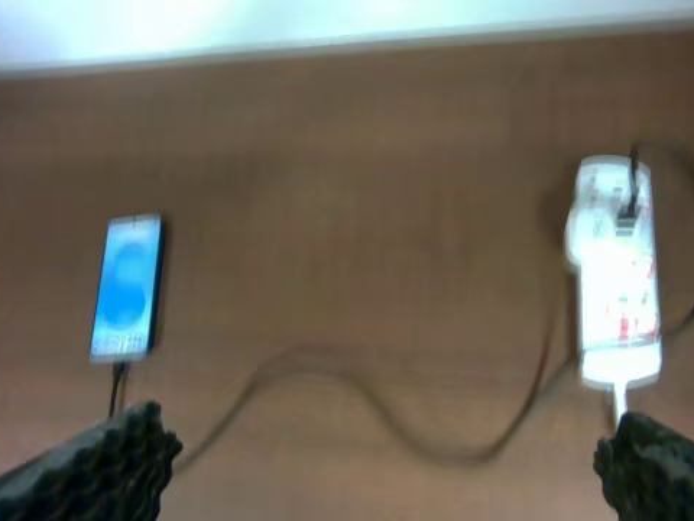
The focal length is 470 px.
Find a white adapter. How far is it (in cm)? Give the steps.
Location: (609, 240)
Endpoints: (579, 291), (657, 286)
Size in the image = sqrt((657 - 579)**2 + (291 - 286)**2) = 78 px
Physical size ~ 6.8 cm
Distance = focal length * physical size / size in the image = 470 * 6.8 / 78 = 41.0 cm
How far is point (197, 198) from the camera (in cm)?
56.7
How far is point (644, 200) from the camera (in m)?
0.447
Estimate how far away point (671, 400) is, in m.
0.411
